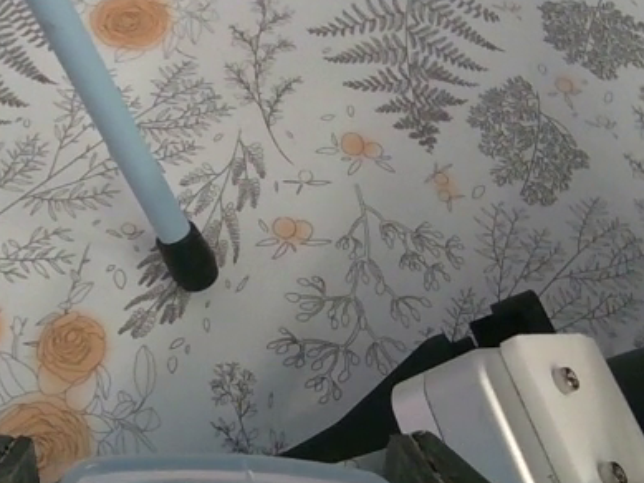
please estimate depth for the point at 514,432
(Unit: cm)
Answer:
15cm
The point at 580,146 is how far from the camera? (Unit: cm)
Answer:
37cm
Say the depth of the point at 603,134. (Unit: cm)
Answer:
38cm
Between the point at 376,10 and the point at 106,124, what's the distance? (Unit: cm)
Answer:
20cm
Is the point at 186,321 less than 12cm from the camera?
Answer:
nope
How far does the camera sit from the point at 376,10? (Unit: cm)
Answer:
39cm
Which lies at a shorter distance from the camera: the point at 106,124 or the point at 312,62?
Answer:
the point at 106,124
